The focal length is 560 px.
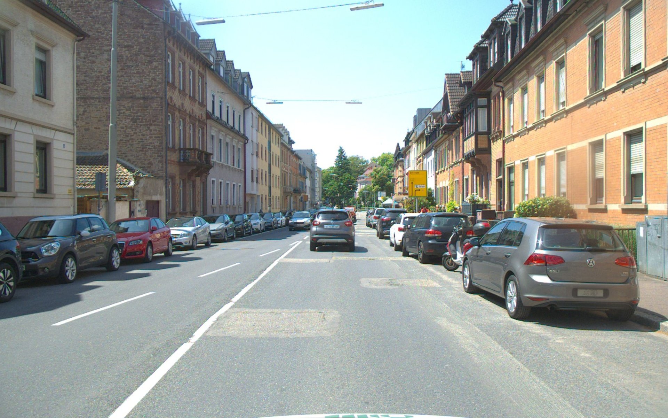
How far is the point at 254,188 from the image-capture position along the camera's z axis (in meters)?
58.0

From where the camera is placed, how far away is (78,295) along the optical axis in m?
11.7

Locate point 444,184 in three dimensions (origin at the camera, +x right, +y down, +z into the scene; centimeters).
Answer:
(955, -182, 5096)

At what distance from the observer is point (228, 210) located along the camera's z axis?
48321 millimetres

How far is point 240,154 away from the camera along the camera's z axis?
53615 millimetres

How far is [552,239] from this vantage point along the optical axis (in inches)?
353

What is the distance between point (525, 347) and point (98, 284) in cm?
1068

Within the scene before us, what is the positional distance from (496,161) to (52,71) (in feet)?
71.2

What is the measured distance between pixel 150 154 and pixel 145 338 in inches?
1057

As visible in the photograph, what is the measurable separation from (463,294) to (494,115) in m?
22.2

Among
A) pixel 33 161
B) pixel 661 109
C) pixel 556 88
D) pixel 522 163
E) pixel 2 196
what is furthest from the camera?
pixel 522 163

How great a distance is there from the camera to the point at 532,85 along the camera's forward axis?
78.6 feet

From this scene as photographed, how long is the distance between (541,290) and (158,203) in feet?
89.0

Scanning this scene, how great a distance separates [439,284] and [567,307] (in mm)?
5379

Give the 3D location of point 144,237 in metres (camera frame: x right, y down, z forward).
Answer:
(-6.25, 0.98, 17.98)

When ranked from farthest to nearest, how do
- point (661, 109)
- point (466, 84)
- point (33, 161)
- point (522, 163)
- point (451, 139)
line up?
point (451, 139), point (466, 84), point (522, 163), point (33, 161), point (661, 109)

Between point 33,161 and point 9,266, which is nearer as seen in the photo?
point 9,266

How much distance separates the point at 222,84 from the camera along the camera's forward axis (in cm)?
4486

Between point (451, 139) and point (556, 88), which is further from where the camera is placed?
point (451, 139)

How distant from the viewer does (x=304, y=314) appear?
8.85 metres

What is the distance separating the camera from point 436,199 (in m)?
56.9

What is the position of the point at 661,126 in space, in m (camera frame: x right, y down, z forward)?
(7.77, -1.81, 13.56)

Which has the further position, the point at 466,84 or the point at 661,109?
the point at 466,84
